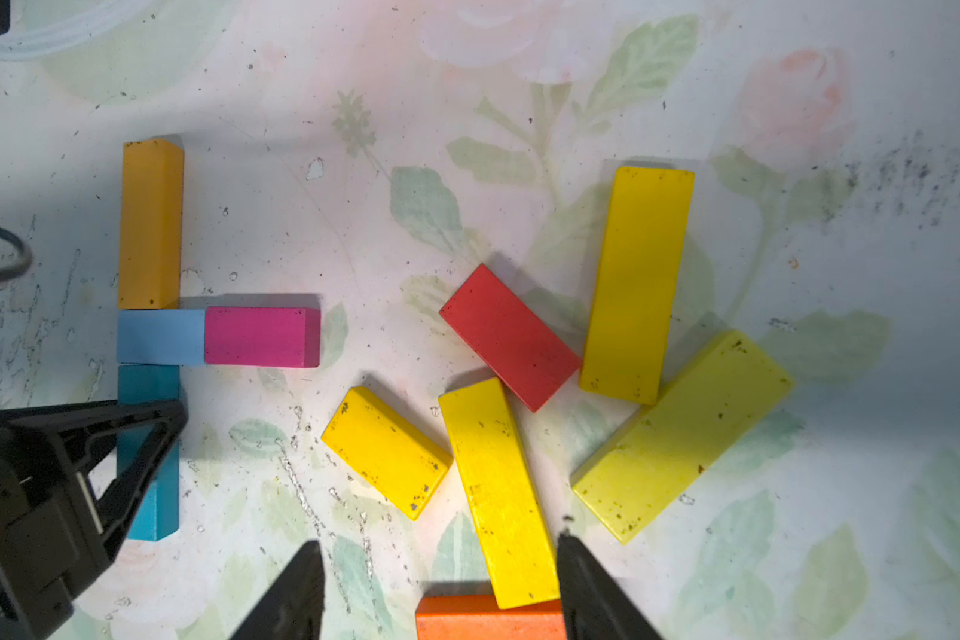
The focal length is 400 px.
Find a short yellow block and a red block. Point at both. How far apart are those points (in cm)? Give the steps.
Short yellow block: pixel (387, 451), depth ~ 19.0 cm
Red block: pixel (510, 335), depth ~ 17.8 cm
Gap in the image plane ~ 7.5 cm
Depth gap = 19.0 - 17.8 = 1.2 cm
Straight-line distance = sqrt(gap in the image plane**2 + depth gap**2) = sqrt(7.5**2 + 1.2**2) = 7.6 cm
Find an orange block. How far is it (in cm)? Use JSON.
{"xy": [490, 633], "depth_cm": 17.7}
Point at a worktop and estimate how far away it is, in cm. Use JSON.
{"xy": [254, 213], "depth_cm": 23.0}
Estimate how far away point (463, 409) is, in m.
0.182
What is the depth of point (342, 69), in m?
0.220
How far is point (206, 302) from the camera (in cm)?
23.6
